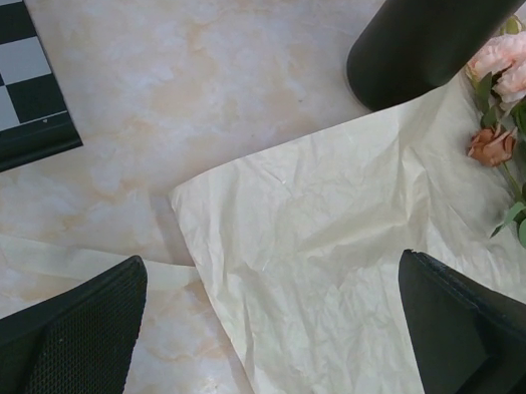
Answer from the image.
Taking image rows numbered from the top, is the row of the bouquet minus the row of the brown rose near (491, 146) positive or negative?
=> negative
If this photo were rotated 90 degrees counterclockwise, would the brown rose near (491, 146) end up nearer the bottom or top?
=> top
